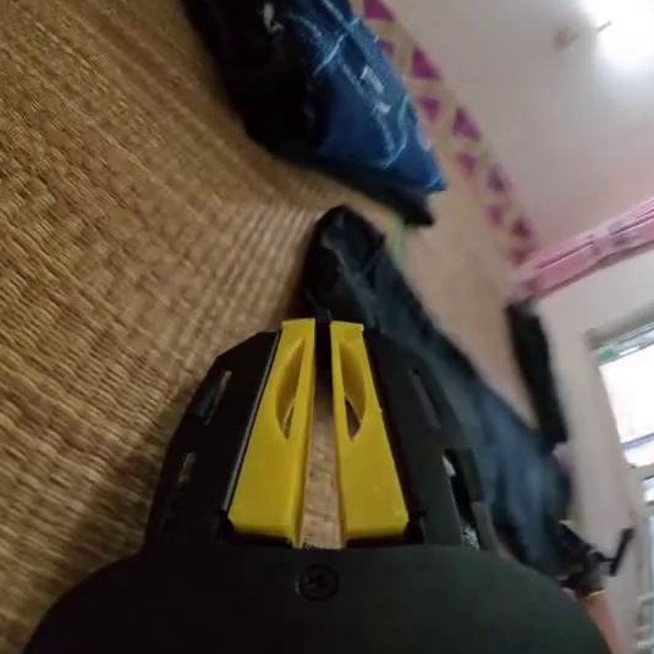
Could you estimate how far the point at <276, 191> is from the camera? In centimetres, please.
26 cm.
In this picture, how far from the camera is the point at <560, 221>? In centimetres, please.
193 cm.
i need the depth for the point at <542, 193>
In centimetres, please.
185 cm.
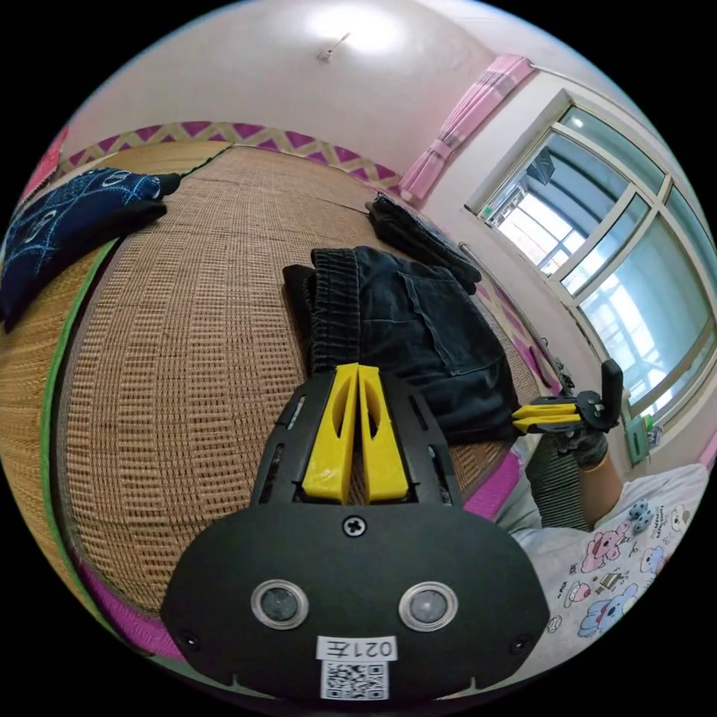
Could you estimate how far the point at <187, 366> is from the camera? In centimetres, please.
15 cm.
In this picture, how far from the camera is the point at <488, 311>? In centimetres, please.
68 cm.
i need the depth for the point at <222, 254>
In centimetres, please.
24 cm.
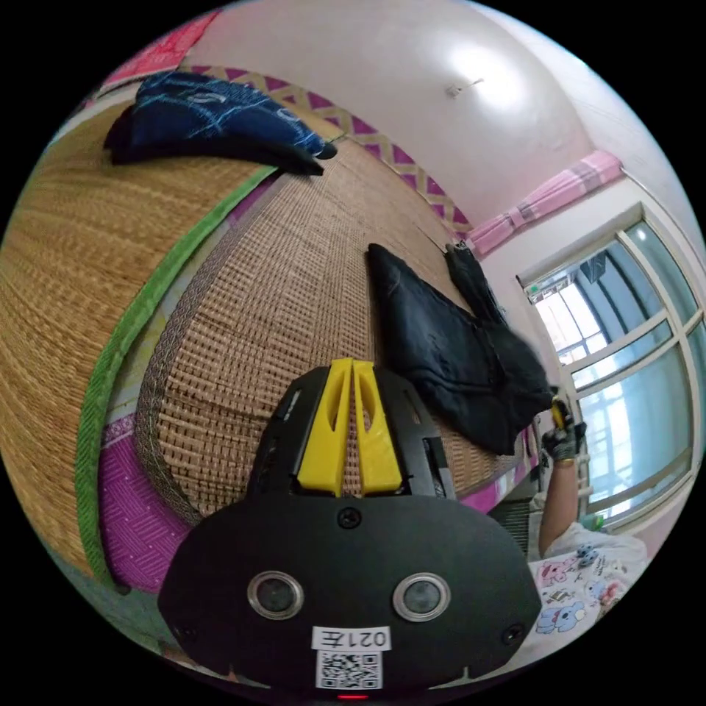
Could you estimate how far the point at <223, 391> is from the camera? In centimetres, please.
12 cm.
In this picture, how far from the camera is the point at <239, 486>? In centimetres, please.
10 cm.
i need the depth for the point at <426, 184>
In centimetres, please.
139 cm.
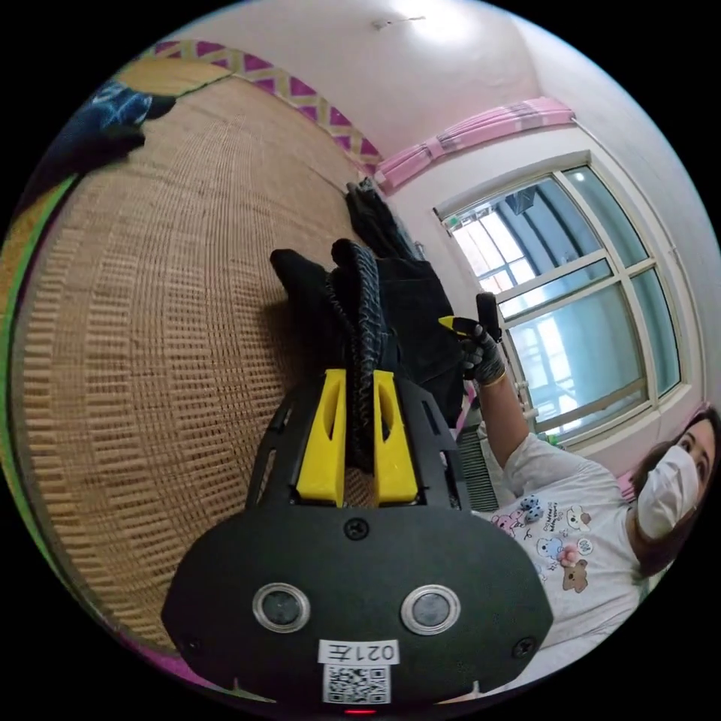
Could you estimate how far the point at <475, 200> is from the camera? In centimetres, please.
124 cm.
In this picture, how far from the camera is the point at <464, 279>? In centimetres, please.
132 cm.
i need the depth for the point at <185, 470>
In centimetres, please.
12 cm.
